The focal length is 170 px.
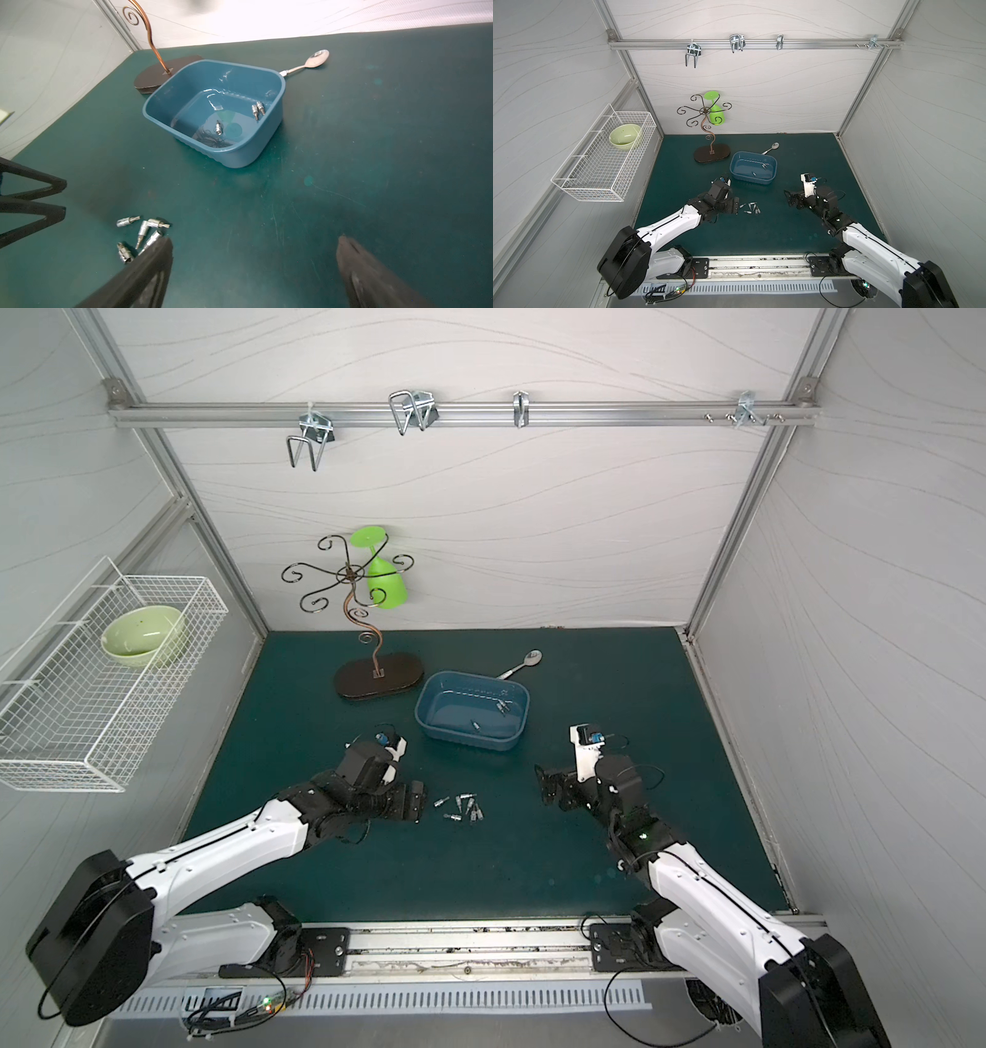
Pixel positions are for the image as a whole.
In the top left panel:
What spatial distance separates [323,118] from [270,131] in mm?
98

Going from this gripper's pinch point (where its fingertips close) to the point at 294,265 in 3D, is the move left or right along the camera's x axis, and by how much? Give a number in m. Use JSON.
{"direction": "right", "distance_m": 0.049}

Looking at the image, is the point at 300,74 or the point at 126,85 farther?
the point at 126,85

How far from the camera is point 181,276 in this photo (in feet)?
0.684

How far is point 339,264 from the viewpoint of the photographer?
0.317ft

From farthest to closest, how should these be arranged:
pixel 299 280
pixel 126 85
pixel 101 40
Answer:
pixel 101 40 > pixel 126 85 > pixel 299 280

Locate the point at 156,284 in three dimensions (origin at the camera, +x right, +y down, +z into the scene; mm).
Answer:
(-45, 60, 84)

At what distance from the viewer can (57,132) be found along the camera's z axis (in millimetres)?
466

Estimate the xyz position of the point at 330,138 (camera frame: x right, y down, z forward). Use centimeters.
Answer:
(12.7, -2.0, 27.0)

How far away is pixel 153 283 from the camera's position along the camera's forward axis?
8.3 cm

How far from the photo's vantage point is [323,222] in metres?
0.207

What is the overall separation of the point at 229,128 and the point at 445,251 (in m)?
0.307

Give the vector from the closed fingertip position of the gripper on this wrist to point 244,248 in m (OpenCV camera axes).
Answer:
(-0.006, 0.059, 0.115)

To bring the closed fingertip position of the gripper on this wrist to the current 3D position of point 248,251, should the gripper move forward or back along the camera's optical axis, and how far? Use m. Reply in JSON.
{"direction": "forward", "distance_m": 0.112}

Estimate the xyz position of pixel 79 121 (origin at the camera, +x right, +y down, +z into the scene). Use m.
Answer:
(-0.472, -0.078, 0.478)

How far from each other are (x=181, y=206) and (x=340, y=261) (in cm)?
22.4

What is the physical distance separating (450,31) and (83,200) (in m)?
0.772

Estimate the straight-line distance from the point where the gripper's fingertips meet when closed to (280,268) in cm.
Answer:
12.4

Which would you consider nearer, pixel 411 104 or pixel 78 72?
pixel 411 104

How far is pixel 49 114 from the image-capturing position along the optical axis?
51.1 cm

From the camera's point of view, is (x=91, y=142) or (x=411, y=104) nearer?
(x=411, y=104)

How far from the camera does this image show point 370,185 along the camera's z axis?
0.218m

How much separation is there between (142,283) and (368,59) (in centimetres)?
46.7

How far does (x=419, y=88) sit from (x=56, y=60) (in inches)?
35.12

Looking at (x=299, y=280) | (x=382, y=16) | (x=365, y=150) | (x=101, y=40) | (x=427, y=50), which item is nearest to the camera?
(x=299, y=280)

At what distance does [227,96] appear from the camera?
1.229 ft

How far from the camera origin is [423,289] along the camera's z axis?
0.519 feet
